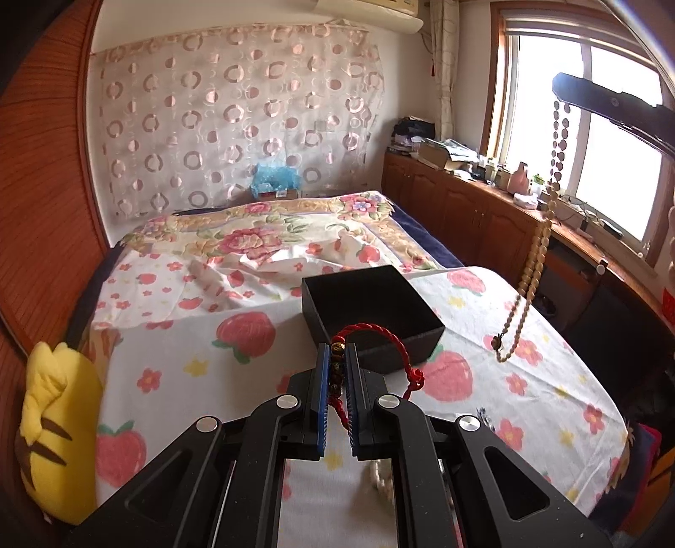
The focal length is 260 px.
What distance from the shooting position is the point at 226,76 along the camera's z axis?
4.027 ft

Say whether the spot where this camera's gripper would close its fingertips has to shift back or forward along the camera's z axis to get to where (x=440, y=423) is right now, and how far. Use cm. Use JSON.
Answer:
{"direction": "back", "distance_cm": 6.0}

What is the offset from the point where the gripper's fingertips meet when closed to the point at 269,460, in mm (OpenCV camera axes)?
(-17, 9, -78)

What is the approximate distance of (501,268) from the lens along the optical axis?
49.86 inches

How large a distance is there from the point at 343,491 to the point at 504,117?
2.239 metres

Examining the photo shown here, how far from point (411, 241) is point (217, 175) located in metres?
1.485

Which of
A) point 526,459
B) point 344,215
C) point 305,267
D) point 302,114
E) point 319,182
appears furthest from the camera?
point 319,182

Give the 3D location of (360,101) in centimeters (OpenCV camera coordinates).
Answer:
(18.0, -146.5, 166.3)

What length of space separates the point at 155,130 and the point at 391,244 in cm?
177.8

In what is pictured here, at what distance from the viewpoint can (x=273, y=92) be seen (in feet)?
4.741

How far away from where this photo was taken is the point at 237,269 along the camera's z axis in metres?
0.835

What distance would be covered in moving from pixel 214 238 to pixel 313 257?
477mm

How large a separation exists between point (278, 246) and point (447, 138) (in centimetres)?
170.0

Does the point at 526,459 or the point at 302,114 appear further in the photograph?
the point at 302,114

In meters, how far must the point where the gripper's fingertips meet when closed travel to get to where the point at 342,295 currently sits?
0.210

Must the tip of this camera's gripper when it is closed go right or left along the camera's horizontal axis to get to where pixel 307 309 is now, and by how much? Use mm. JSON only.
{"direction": "left", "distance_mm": 34}

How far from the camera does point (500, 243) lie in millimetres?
1238

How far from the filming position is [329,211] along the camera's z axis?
131.0 centimetres

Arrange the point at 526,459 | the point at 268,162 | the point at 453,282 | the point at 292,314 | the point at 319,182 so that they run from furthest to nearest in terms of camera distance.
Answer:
the point at 319,182
the point at 268,162
the point at 453,282
the point at 292,314
the point at 526,459

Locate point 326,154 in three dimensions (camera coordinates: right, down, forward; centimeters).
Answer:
(-8.6, -105.1, 187.8)

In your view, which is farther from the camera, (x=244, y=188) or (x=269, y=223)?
(x=244, y=188)

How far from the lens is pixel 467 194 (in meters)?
1.385

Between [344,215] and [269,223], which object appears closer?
[269,223]

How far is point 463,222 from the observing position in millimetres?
1479

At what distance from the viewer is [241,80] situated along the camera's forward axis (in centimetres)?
129.1

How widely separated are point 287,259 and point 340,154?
143.7cm

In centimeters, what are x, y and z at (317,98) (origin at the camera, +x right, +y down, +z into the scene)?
(-15.1, -141.7, 156.7)
